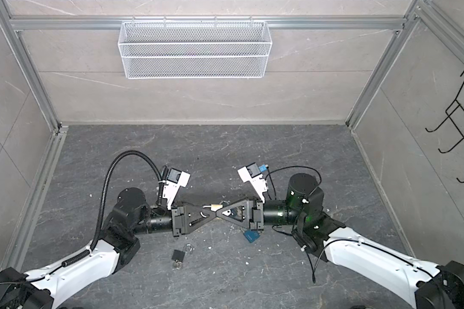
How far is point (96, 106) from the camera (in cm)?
120.0
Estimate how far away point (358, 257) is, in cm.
54.3
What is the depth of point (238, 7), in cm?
91.8
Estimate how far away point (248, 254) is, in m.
0.900
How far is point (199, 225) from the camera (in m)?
0.700
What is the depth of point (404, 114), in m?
0.996
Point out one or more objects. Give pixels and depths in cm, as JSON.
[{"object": "teal blue padlock", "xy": [251, 236], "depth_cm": 91.9}, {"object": "white wire mesh basket", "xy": [143, 55], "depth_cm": 95.6}, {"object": "black padlock", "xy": [178, 255], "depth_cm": 89.1}]
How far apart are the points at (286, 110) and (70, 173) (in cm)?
84.4
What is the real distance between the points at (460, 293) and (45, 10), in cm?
113.8
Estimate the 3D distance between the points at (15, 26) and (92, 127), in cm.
42.9
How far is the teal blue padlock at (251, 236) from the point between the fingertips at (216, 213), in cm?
25.6
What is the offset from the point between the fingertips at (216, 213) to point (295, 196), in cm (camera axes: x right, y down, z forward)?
15.3, -5.0, -8.7
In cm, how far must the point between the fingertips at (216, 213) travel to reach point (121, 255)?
23.3
